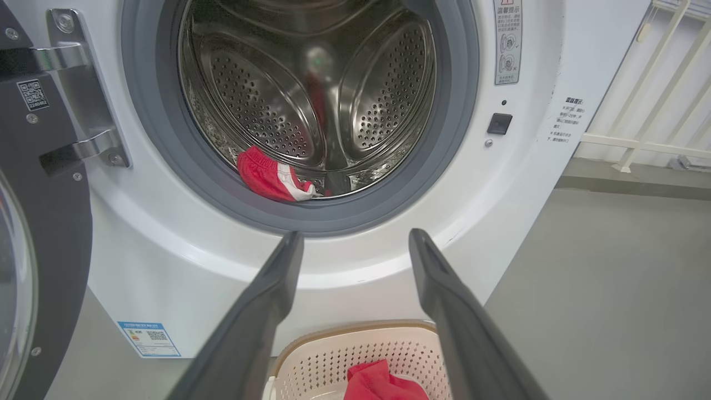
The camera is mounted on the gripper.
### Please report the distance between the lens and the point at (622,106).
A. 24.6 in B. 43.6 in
B

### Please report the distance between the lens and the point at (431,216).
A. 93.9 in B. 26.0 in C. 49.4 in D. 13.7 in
D

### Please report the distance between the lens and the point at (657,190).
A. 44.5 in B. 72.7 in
A

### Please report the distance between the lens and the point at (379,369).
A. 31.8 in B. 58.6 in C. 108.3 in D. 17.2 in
D

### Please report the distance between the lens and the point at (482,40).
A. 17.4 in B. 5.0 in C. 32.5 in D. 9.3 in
D

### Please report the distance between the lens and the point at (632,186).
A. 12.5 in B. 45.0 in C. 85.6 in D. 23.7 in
B

